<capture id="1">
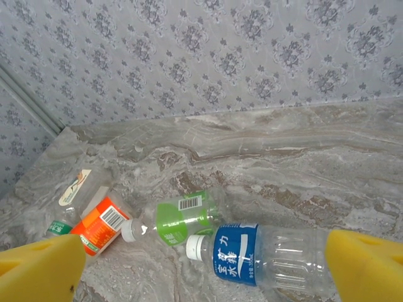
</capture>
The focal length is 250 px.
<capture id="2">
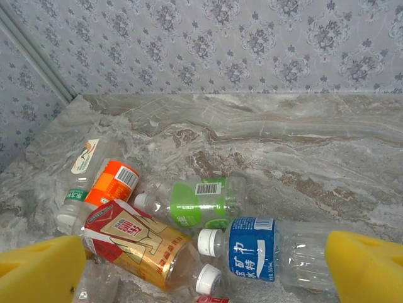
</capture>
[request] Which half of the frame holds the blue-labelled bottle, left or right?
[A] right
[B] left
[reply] A
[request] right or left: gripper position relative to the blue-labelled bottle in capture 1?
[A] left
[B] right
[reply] A
